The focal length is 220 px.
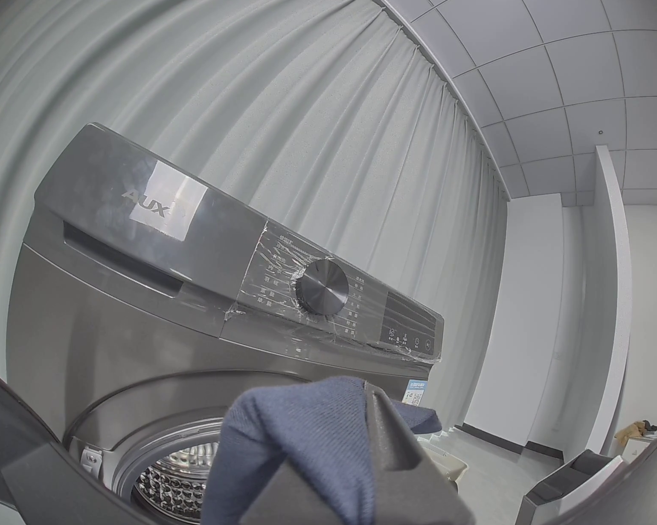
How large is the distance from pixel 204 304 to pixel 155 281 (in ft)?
0.16

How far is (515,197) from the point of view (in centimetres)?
232.4

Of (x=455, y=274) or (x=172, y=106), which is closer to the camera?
(x=172, y=106)

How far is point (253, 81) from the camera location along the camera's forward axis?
680mm

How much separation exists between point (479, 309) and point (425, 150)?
1.42 meters

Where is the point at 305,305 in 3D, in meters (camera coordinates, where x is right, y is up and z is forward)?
(-0.023, -0.043, 0.220)

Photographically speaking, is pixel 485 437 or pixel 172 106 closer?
pixel 172 106

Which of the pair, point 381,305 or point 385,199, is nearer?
point 381,305

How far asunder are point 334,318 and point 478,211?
2.05 meters

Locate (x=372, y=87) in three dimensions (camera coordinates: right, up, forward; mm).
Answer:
(223, 992, 1037)

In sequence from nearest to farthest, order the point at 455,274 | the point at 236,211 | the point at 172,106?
the point at 236,211
the point at 172,106
the point at 455,274

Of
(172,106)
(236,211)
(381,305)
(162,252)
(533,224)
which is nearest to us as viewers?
(162,252)

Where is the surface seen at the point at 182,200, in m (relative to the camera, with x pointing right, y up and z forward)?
(-0.129, 0.054, 0.174)

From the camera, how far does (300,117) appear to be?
2.692 feet

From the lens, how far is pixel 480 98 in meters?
1.49

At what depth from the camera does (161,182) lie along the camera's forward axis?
165 mm

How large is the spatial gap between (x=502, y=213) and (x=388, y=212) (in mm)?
2212

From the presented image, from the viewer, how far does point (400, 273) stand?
3.578 feet

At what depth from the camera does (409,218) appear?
113.4cm

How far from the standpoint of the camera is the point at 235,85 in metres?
0.64

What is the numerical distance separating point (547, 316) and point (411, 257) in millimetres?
1881

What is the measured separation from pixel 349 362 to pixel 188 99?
88.0 centimetres

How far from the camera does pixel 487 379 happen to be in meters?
1.74
